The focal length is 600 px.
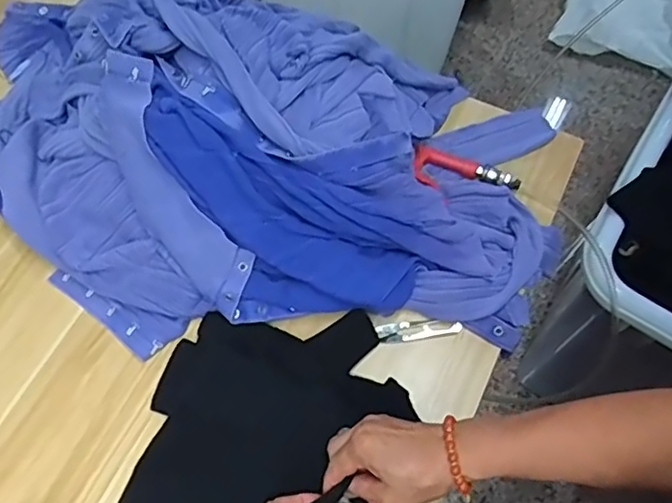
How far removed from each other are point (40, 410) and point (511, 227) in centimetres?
57.2

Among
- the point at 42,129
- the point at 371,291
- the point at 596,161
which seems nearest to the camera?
the point at 371,291

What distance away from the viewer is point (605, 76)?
1.765m

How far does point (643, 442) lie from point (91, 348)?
558 millimetres

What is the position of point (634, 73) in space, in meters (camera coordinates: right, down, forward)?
(0.884, -0.528, 1.780)

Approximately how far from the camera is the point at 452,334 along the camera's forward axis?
679 mm

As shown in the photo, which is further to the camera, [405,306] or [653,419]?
[405,306]

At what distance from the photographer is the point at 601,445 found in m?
0.430

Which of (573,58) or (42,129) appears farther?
(573,58)

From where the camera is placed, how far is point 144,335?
0.676 metres

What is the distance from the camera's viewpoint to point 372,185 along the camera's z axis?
2.165 feet

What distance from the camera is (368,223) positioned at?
2.150ft

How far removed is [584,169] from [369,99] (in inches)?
45.42

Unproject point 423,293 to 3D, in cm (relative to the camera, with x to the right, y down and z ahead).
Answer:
(10.0, 4.7, 68.1)

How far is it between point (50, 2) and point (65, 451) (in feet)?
2.140

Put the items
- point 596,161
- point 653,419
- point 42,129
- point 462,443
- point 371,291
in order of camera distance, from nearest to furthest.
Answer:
point 653,419 < point 462,443 < point 371,291 < point 42,129 < point 596,161

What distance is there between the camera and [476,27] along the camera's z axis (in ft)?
5.962

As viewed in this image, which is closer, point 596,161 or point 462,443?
point 462,443

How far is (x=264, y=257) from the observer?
0.649m

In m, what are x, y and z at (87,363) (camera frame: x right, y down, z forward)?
(-0.279, 0.126, 0.675)

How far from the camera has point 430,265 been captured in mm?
675

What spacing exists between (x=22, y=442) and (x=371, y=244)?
431mm

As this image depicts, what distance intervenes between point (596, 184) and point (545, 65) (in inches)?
15.60
